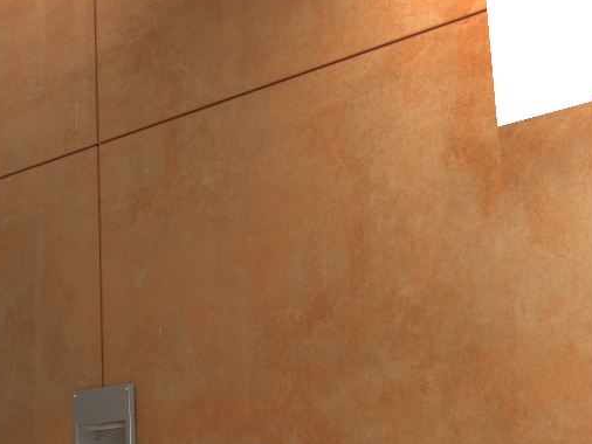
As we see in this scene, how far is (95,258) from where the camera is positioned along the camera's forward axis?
285 centimetres

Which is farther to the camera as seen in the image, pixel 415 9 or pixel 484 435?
pixel 415 9

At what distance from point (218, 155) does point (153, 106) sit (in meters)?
0.29

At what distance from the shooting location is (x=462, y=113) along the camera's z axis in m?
2.19

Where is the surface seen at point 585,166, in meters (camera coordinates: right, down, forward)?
(0.56, -0.11, 2.00)

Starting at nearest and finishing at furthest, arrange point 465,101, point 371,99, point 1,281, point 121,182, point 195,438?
point 465,101 → point 371,99 → point 195,438 → point 121,182 → point 1,281

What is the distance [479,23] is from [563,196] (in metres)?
0.43

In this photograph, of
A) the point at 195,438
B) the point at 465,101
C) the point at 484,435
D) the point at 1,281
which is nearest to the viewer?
the point at 484,435

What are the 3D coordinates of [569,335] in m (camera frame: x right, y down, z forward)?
(0.52, 0.22, 1.96)

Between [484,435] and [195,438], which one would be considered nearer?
[484,435]

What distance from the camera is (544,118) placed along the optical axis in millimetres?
2074

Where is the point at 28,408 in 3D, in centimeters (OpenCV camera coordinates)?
(-75, 53, 292)

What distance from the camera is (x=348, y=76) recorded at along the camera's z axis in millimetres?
2404

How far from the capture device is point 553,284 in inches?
78.7

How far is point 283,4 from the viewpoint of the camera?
2566mm

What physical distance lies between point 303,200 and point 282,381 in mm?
423

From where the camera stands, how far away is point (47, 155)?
3.05m

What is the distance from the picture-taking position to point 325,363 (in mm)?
2307

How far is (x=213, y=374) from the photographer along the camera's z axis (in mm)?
2512

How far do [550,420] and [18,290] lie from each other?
1694 millimetres

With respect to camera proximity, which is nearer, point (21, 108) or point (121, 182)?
point (121, 182)

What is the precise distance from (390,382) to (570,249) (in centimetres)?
48

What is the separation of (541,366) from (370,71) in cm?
79
